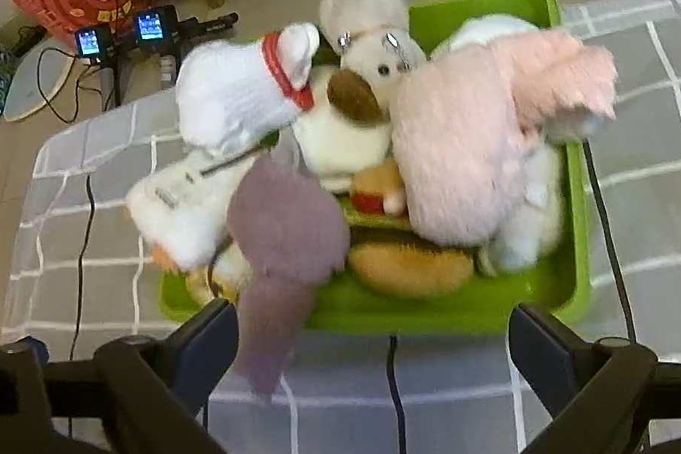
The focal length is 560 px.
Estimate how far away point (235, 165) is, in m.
0.34
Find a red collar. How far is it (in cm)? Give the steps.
Pixel: (302, 96)
Endpoints: (265, 36), (307, 110)
Apparent span = √((307 - 265)² + (110 - 36)²) = 85 px
True span ≈ 5.4 cm
Depth = focal length × true span / apparent span = 560 × 5.4 / 85 = 35.6 cm
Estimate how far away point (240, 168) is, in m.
0.33
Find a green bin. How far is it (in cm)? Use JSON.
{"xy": [386, 318], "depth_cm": 27.2}
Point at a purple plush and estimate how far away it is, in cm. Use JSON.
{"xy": [285, 224], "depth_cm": 27.6}
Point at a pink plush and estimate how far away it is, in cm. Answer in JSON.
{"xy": [469, 116], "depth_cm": 23.2}
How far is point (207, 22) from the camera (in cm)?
95.6
